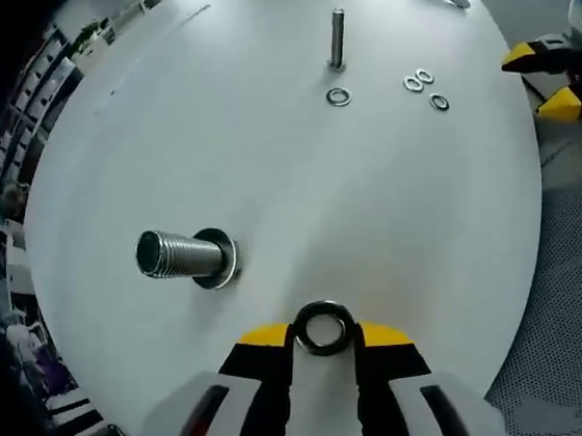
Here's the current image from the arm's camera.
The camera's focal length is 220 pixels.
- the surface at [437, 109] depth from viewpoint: 13.9 cm.
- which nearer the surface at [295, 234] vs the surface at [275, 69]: The surface at [295, 234].
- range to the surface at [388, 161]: 13.5 cm.
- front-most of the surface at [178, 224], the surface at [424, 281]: The surface at [424, 281].
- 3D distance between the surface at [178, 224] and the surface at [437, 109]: 22.7 cm.
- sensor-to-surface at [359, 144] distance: 14.1 cm.
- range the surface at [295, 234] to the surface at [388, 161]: 7.9 cm.
